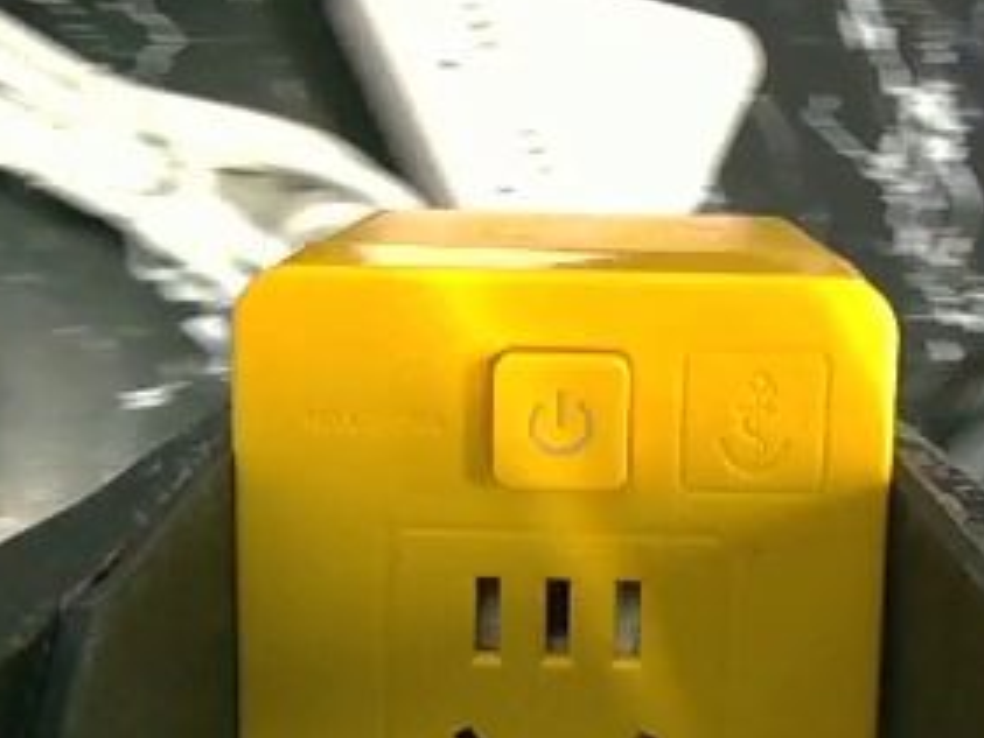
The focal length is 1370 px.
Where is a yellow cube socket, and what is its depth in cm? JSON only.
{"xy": [565, 459], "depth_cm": 11.9}
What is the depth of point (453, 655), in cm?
12.2
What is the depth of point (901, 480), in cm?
12.1
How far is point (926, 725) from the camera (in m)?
0.11
